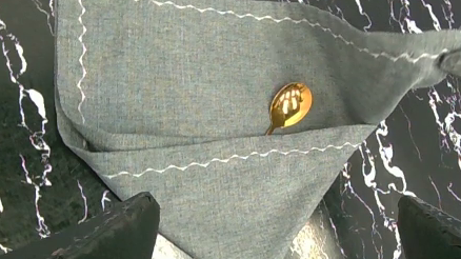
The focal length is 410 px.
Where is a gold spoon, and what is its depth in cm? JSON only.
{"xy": [292, 103], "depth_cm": 45.1}
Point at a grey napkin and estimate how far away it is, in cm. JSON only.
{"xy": [171, 75], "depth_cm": 41.1}
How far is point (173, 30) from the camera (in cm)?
41.9
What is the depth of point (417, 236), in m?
0.130
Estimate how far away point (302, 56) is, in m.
0.484
